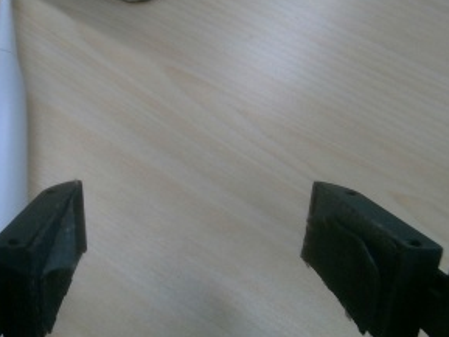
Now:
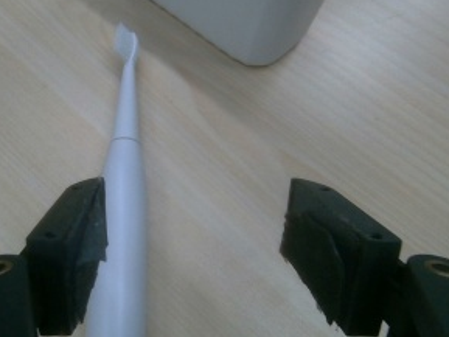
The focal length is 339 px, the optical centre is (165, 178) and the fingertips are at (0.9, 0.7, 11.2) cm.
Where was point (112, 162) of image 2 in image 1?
out of view
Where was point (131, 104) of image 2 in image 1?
[5, 23]
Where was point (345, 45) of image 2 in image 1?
out of view
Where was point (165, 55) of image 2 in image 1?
out of view
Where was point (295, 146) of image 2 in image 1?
[180, 61]
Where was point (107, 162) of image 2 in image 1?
out of view
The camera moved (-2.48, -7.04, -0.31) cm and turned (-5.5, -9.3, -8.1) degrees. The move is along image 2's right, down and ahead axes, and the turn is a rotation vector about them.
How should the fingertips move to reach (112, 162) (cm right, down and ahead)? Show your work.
In image 1: out of view, so can't triangulate
Estimated depth ~ 17.7 cm
Right of the camera = (x - centre x) * depth / focal length = (112 - 165) * 17.7 / 339 = -2.8 cm
Down from the camera = (y - centre y) * depth / focal length = (162 - 178) * 17.7 / 339 = -0.8 cm
Offset = (right, down, depth) - fingertips = (-2.8, -0.8, 17.7) - (0.9, 0.7, 11.2) = (-3.7, -1.5, 6.5) cm
Between the fingers? no
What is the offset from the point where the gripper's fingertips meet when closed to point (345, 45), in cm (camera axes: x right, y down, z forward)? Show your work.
In image 1: out of view, so can't triangulate
Estimated depth ~ 23.7 cm
Right of the camera ~ 12.7 cm
Down from the camera ~ -9.4 cm
Offset = (right, down, depth) - fingertips = (12.7, -9.4, 23.7) - (0.9, 0.7, 11.2) = (11.8, -10.1, 12.5) cm
Between the fingers? no
